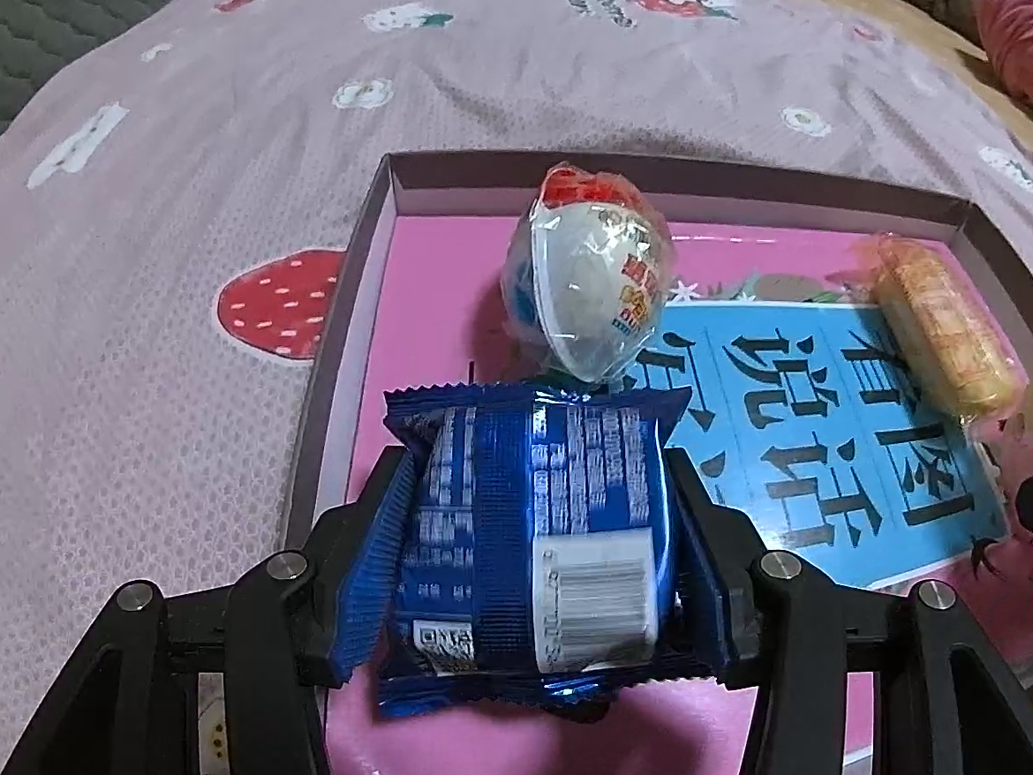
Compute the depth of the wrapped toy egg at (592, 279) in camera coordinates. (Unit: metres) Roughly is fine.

0.15 metres.

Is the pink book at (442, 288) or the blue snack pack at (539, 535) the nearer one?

The blue snack pack, it seems.

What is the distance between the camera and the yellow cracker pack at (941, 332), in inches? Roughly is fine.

Roughly 7 inches from the viewpoint.

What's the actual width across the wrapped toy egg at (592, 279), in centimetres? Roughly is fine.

Something like 5 centimetres.

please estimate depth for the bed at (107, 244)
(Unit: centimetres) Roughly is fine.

It's roughly 20 centimetres from the lens.

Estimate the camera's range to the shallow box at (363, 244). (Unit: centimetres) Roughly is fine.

18 centimetres from the camera.

